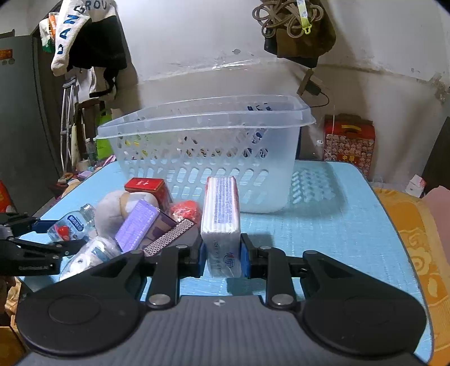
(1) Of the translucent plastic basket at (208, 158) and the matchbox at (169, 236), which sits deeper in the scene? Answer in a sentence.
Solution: Out of the translucent plastic basket at (208, 158) and the matchbox at (169, 236), the one further from the camera is the translucent plastic basket.
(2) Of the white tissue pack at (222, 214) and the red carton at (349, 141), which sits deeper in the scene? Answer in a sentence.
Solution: Out of the white tissue pack at (222, 214) and the red carton at (349, 141), the one further from the camera is the red carton.
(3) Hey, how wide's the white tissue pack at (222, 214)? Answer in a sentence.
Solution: The width across the white tissue pack at (222, 214) works out to 22 millimeters.
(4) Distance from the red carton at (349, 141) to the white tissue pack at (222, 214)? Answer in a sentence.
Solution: Taking depth into account, the white tissue pack at (222, 214) and the red carton at (349, 141) are 949 millimeters apart.
